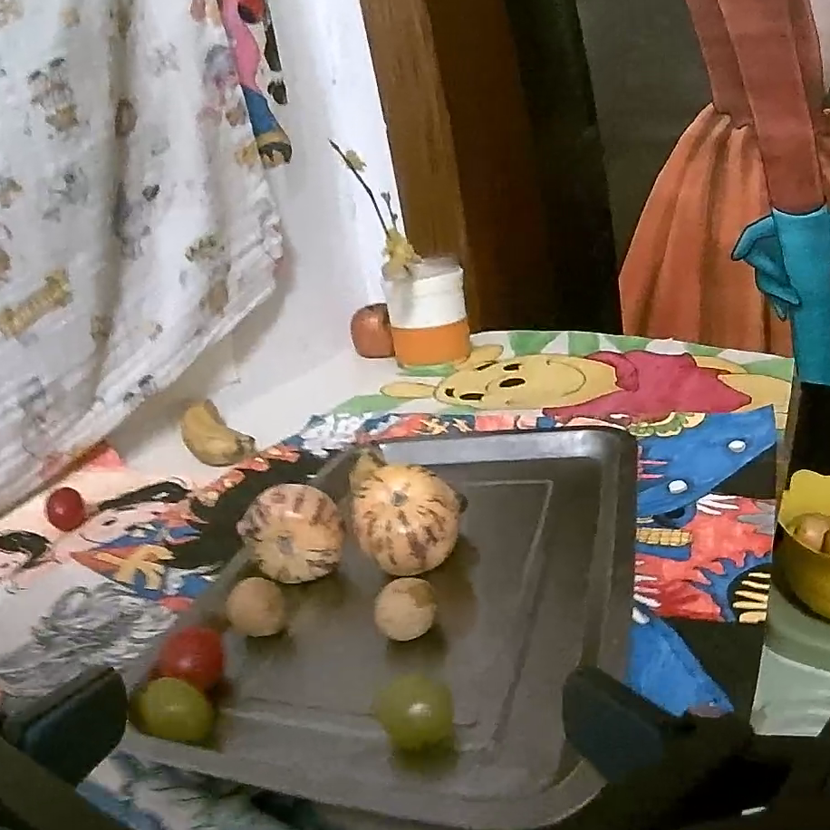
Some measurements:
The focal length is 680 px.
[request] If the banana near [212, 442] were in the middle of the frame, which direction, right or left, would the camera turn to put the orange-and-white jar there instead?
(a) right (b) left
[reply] (a) right
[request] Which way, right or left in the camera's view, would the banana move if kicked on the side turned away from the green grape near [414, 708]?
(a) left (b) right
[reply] (b) right
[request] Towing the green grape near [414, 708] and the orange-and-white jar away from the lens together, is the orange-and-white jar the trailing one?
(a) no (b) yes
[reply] (a) no
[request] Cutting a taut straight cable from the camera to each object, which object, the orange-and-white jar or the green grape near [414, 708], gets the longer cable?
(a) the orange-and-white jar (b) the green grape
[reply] (a) the orange-and-white jar
